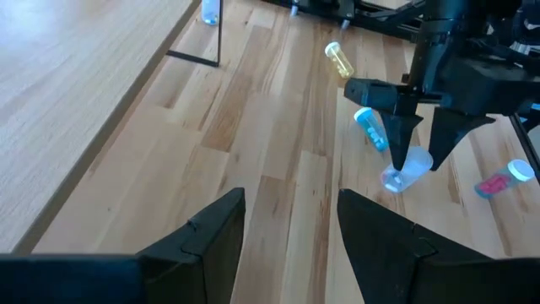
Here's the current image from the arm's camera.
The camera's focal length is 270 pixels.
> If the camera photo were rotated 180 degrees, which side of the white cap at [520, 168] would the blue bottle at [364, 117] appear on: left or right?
right
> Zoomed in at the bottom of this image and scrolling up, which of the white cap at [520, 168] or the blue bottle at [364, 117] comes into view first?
the white cap
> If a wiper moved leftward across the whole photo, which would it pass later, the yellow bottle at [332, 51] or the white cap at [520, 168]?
the yellow bottle
